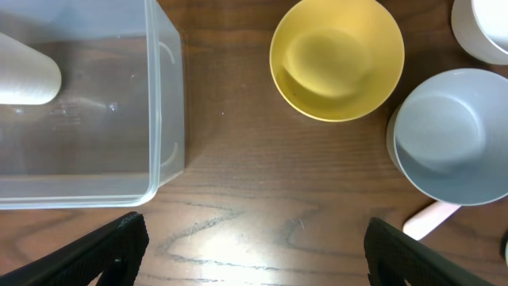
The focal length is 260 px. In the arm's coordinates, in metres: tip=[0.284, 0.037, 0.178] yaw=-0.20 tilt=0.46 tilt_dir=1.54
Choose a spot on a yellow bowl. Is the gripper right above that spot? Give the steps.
Yellow bowl: pixel (337, 47)
Spot straight below the gripper: (266, 177)
Offset right in the image ≈ 0.076 m
Offset up in the image ≈ 0.140 m
Image right, in the arm's axes = (cos(yaw), sin(yaw)) = (cos(-0.20), sin(-0.20)) = (0.980, -0.199)
Image up, in the arm's axes = (-sin(yaw), cos(yaw)) = (0.199, 0.980)
Move = offset right × image right + offset up × image up = 0.076 × (0.980, -0.199) + 0.140 × (0.199, 0.980) = (0.102, 0.122) m
Goal = tip + move = (0.284, 0.037) + (0.102, 0.122) = (0.386, 0.159) m
Length of the move = √(0.102² + 0.122²) = 0.159 m
Lined up (within 0.02 m)? 0.159 ≥ 0.02, so no
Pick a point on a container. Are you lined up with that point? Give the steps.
Container: pixel (92, 144)
Spot straight below the gripper: (266, 177)
Offset right in the image ≈ -0.202 m
Offset up in the image ≈ 0.037 m
Image right, in the arm's axes = (cos(yaw), sin(yaw)) = (cos(-0.20), sin(-0.20)) = (0.980, -0.199)
Image up, in the arm's axes = (-sin(yaw), cos(yaw)) = (0.199, 0.980)
Move = offset right × image right + offset up × image up = -0.202 × (0.980, -0.199) + 0.037 × (0.199, 0.980) = (-0.191, 0.076) m
Goal = tip + move = (0.284, 0.037) + (-0.191, 0.076) = (0.093, 0.113) m
Length of the move = √((-0.191)² + 0.076²) = 0.206 m
Lined up (within 0.02 m)? 0.206 ≥ 0.02, so no
